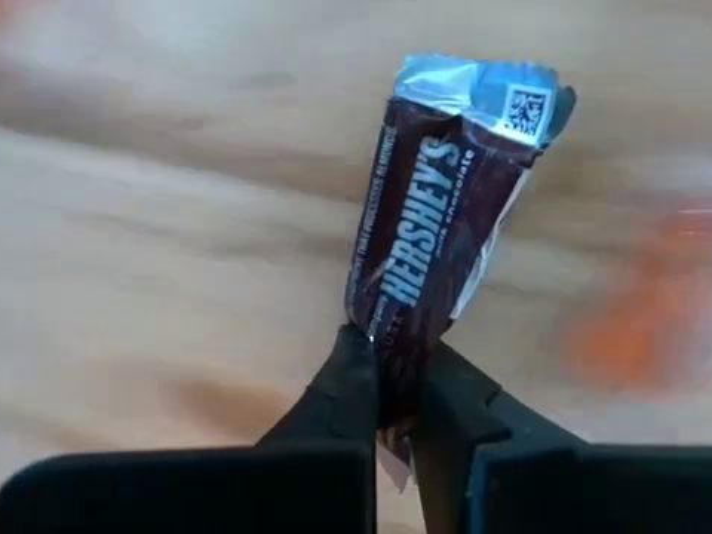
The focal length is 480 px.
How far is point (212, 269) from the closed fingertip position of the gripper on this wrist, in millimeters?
48

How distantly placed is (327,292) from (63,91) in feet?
0.242

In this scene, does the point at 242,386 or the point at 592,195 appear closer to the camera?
the point at 592,195

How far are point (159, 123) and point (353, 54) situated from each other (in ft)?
0.148

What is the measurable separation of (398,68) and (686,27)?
1.92 inches

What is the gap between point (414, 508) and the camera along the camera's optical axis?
13.1 centimetres

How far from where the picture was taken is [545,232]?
0.318 ft

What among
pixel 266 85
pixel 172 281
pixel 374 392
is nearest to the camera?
pixel 374 392

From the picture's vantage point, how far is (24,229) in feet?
0.396

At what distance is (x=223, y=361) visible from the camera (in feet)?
0.408

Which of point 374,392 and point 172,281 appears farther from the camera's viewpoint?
point 172,281

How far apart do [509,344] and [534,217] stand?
0.097ft

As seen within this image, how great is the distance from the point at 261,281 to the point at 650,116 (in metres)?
0.086

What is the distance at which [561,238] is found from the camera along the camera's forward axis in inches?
3.81

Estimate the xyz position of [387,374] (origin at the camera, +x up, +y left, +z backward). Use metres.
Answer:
(-0.019, -0.006, -0.085)

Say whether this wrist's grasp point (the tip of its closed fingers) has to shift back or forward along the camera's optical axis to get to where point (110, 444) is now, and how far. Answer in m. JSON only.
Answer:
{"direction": "forward", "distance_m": 0.035}

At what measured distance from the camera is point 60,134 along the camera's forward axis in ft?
0.358

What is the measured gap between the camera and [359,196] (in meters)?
0.101

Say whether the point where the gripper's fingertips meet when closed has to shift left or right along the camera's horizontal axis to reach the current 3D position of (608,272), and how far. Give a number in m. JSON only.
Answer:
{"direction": "right", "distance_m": 0.041}

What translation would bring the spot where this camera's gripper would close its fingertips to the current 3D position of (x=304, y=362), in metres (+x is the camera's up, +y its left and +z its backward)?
(-0.005, 0.023, -0.011)

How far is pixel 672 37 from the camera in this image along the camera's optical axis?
0.081 meters

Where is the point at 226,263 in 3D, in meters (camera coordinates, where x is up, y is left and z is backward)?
(0.001, 0.031, -0.113)

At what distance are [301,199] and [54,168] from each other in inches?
2.41

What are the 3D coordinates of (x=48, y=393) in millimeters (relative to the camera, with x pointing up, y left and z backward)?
(-38, 92, -141)

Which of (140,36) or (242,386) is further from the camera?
(242,386)

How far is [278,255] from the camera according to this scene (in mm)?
110

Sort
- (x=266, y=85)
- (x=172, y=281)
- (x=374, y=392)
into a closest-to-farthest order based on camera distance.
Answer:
1. (x=374, y=392)
2. (x=266, y=85)
3. (x=172, y=281)
